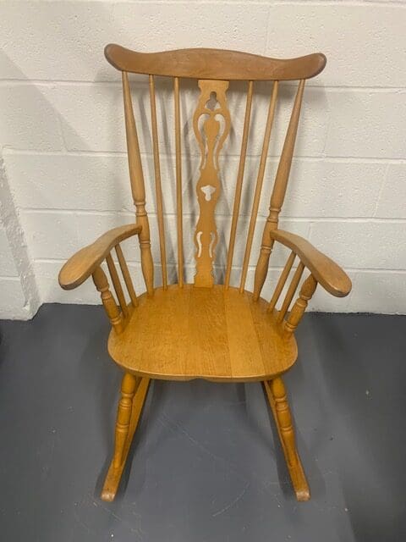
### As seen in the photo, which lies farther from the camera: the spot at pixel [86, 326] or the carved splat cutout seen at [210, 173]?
The spot at pixel [86, 326]

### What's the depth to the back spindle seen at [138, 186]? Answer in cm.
140.6cm

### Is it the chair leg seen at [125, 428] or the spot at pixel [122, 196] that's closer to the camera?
The chair leg seen at [125, 428]

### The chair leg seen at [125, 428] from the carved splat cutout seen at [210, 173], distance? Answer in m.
0.701m

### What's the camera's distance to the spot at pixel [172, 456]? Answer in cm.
149.9cm

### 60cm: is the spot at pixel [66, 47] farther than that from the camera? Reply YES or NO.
YES

